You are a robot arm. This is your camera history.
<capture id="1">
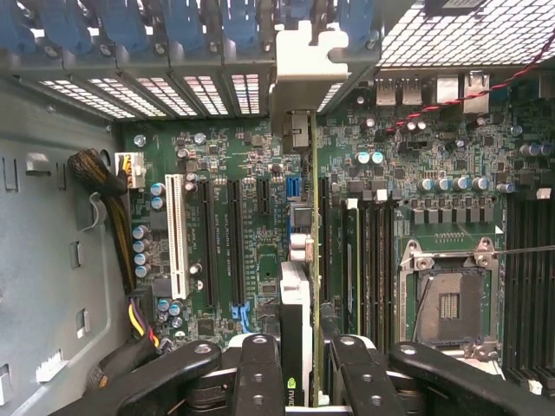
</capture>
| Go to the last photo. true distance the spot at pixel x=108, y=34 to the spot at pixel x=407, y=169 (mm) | 203 |
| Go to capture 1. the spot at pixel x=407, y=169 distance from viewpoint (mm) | 247 |
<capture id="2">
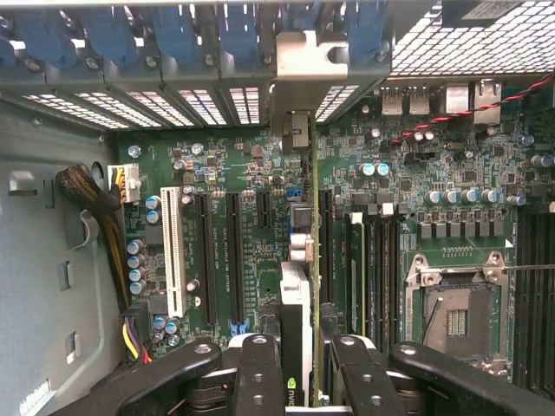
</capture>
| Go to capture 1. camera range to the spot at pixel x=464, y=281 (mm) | 254 |
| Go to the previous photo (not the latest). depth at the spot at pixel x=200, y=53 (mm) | 130 |
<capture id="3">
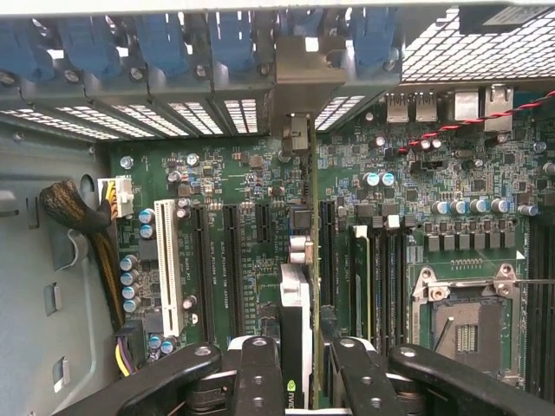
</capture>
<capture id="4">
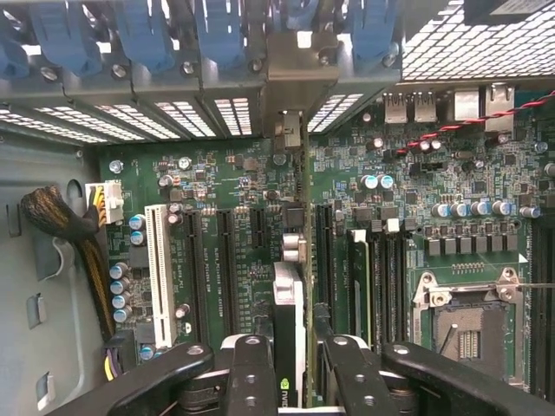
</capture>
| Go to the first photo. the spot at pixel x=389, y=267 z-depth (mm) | 251 |
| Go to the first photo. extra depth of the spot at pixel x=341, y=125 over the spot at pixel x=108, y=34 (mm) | 125 |
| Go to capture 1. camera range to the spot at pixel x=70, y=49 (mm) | 124 |
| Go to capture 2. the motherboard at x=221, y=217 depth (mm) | 234 |
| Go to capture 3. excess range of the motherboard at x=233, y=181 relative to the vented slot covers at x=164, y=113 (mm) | 81 |
